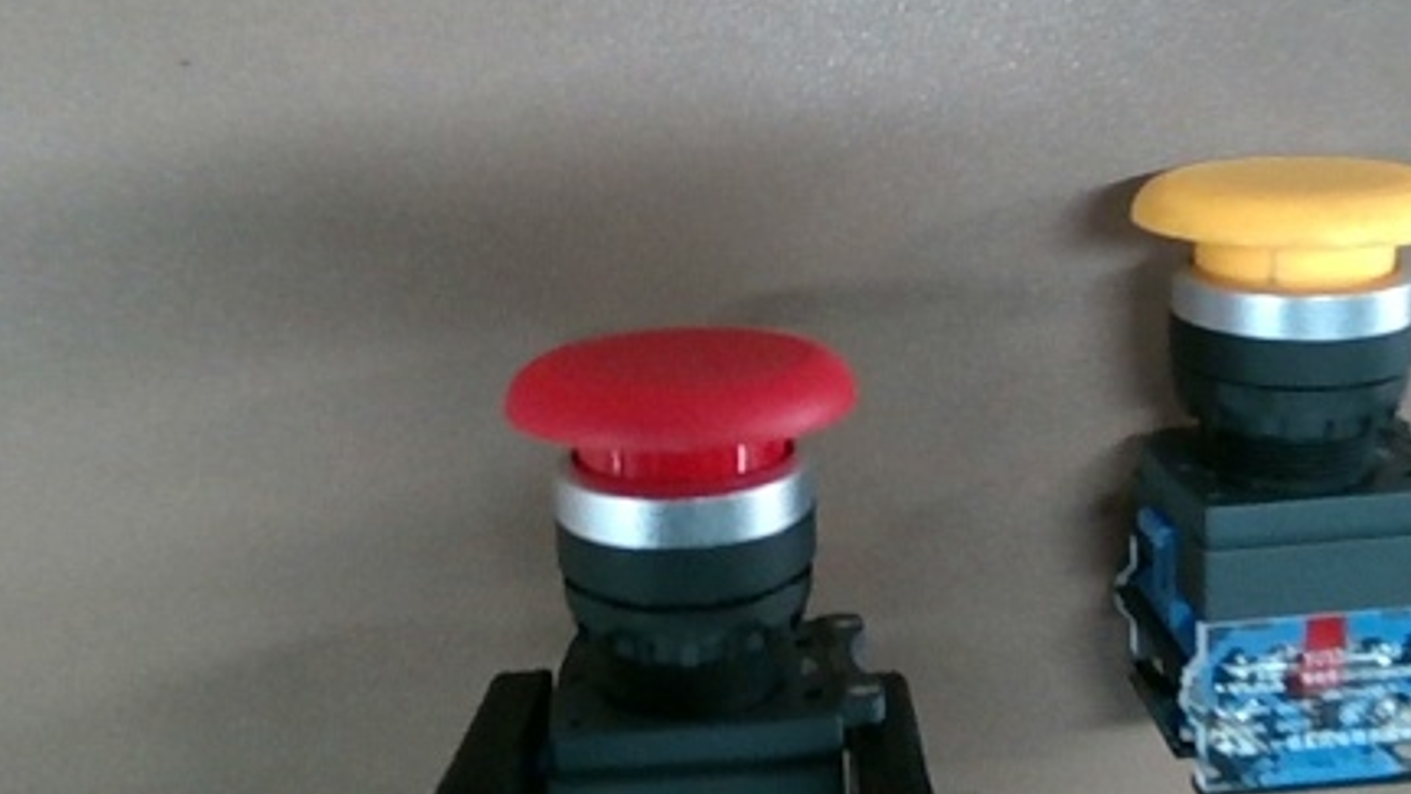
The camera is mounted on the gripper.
est. length of the red-capped button	4 cm
